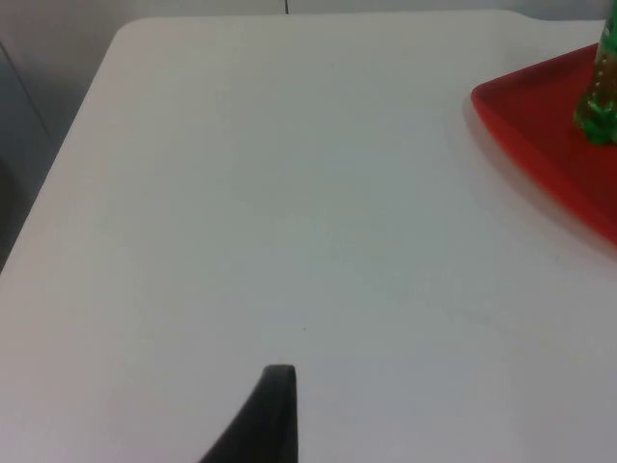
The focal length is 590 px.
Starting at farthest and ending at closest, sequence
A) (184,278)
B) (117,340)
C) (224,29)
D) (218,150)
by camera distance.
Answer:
(224,29)
(218,150)
(184,278)
(117,340)

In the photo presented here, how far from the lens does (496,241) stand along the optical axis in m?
0.498

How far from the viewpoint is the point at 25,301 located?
1.581 ft

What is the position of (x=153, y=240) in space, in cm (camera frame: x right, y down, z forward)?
(-13.8, -0.1, 51.7)

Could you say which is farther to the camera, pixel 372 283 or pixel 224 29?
pixel 224 29

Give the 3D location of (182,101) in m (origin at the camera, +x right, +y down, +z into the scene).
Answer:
(-0.140, -0.152, 0.642)

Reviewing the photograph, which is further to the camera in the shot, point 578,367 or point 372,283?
point 372,283

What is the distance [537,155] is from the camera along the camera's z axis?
52.2cm

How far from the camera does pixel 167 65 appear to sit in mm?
688

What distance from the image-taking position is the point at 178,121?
0.621 metres

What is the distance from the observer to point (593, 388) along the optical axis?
1.351 ft

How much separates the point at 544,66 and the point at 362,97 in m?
0.192

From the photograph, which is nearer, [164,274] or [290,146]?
[164,274]

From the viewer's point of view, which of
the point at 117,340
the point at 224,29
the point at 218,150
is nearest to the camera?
the point at 117,340

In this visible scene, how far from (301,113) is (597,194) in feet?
0.962

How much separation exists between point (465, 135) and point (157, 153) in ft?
0.999

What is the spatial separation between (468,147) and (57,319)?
397 millimetres

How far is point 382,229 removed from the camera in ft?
1.682

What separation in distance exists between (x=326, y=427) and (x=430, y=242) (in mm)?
183

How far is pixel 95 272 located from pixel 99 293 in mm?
23

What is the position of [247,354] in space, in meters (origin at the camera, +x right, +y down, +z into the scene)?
(-0.049, 0.084, 0.441)

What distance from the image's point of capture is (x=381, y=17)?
729 millimetres

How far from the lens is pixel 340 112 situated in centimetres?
61.8
